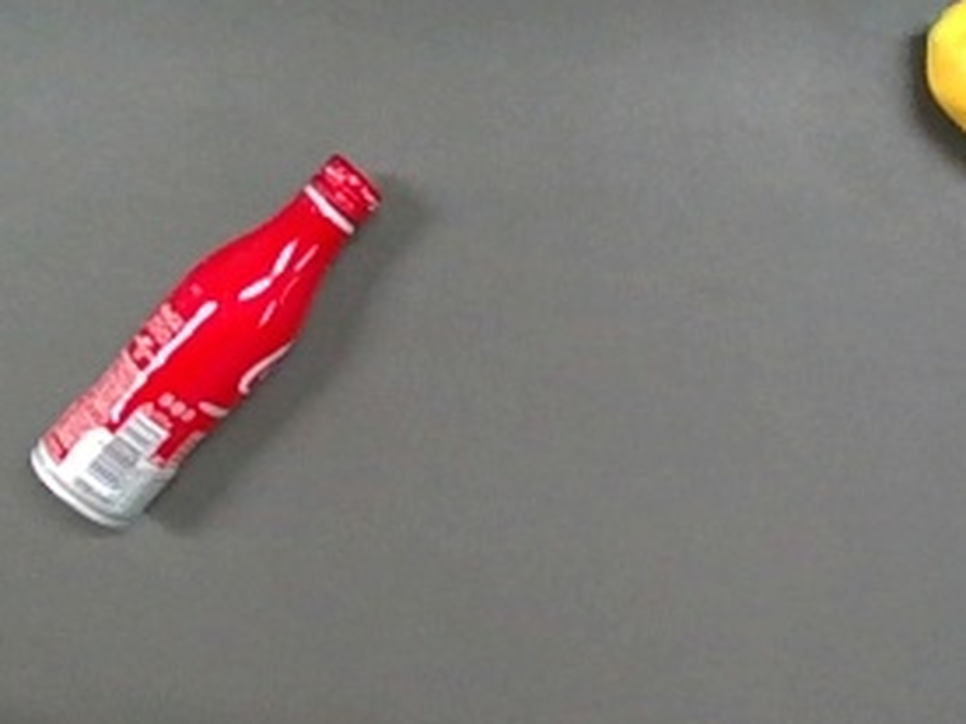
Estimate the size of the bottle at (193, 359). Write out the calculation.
Real span ≈ 18.9 cm
Endpoints: (65, 502), (360, 175)
Span in pixels = √((360 - 65)² + (502 - 175)²) = 440 px
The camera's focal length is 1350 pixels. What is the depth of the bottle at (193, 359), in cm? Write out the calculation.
Distance from the camera = focal length · real span / span in pixels = 1350 · 18.9 / 440 = 58.0 cm
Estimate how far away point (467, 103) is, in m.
0.59
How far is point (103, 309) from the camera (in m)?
0.61
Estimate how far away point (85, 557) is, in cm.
62.2
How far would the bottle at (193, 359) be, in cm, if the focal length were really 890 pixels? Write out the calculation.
Distance from the camera = focal length · real span / span in pixels = 890 · 18.9 / 440 = 38.2 cm
